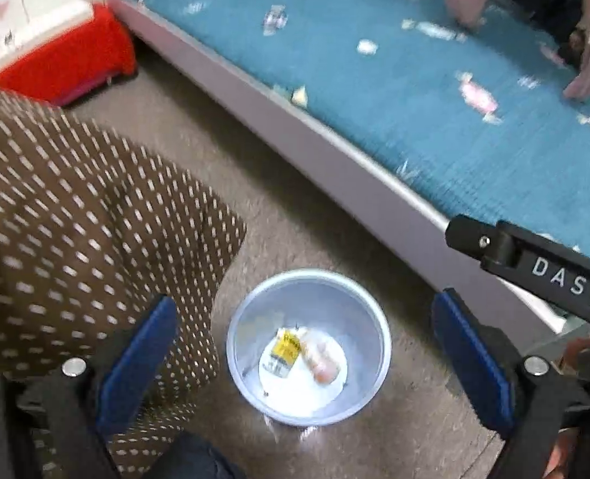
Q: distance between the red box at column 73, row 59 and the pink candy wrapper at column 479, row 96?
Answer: 1.371 meters
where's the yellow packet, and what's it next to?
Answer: in the round tub, next to a pinkish item
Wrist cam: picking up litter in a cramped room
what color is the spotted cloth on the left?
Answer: Brown
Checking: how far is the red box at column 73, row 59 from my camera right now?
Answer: 0.986 meters
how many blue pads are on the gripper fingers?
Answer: There are two blue pads.
